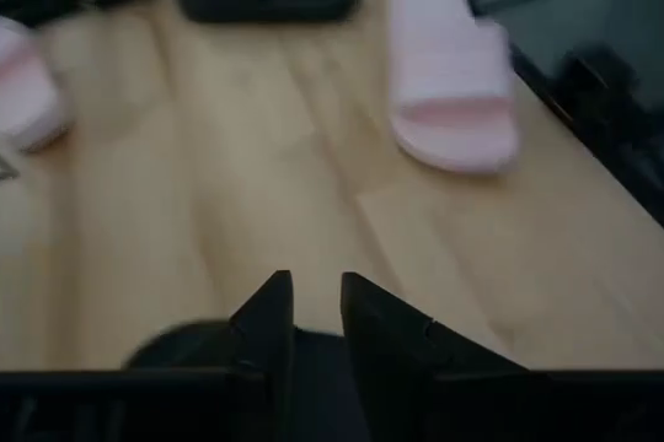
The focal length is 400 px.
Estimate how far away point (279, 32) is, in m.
0.471
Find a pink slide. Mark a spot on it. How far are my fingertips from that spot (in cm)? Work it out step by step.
Where the fingertips would meet: at (317, 294), depth ~ 11.0 cm
Pink slide: at (451, 73), depth ~ 33.2 cm
Ahead = object depth - fingertip depth = 33.2 - 11.0 = 22.2 cm
Right of the fingertips ~ 13.4 cm
Down from the fingertips ~ -14.7 cm
Distance = sqrt(ahead**2 + right**2 + down**2) = sqrt(22.2**2 + 13.4**2 + (-14.7)**2) = 29.8 cm
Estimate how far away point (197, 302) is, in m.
0.318
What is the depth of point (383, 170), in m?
0.353
